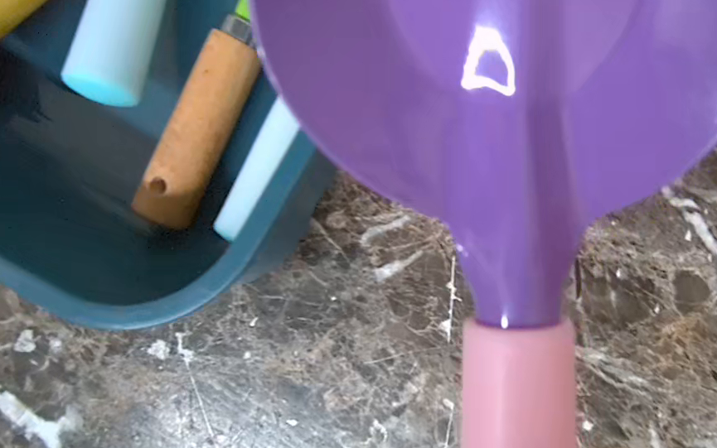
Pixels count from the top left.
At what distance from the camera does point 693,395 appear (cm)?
20.7
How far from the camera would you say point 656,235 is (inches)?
8.5
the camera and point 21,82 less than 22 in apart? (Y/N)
Y
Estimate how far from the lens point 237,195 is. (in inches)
9.5
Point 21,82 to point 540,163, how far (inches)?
11.6
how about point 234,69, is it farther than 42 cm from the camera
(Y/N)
N
